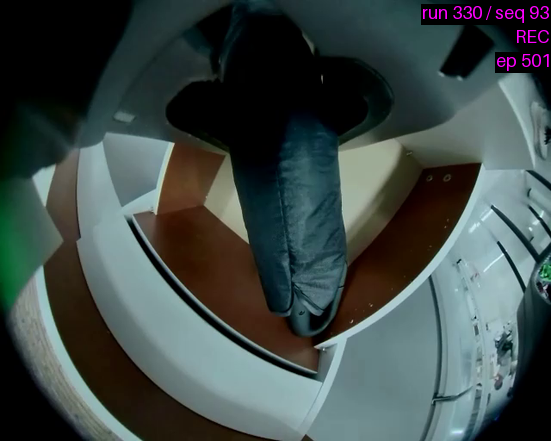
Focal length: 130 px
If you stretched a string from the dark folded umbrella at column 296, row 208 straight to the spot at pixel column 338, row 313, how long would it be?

roughly 5.9 inches

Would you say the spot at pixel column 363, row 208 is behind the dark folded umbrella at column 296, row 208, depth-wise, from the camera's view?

Yes.

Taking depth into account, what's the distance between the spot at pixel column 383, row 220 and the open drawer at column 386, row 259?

Looks like 2.5 inches.

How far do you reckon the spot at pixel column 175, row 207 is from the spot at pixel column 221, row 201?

Around 3.1 inches.

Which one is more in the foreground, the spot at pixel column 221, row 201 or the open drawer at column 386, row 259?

The open drawer at column 386, row 259 is closest.

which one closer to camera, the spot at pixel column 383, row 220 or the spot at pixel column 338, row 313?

The spot at pixel column 338, row 313 is closer.

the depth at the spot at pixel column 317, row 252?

I'd estimate 3.7 inches.

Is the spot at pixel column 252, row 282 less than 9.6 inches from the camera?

Yes.

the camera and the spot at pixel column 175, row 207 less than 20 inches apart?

Yes.

